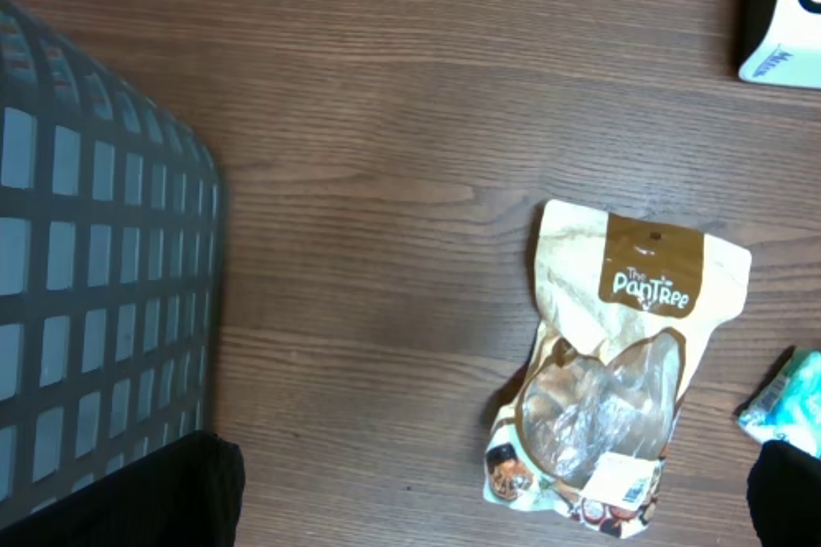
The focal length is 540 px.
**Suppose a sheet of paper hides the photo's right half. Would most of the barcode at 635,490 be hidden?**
yes

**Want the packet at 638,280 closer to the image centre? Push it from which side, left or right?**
right

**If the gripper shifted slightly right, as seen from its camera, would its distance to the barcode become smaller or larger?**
smaller

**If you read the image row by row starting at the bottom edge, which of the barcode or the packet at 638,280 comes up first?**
the barcode

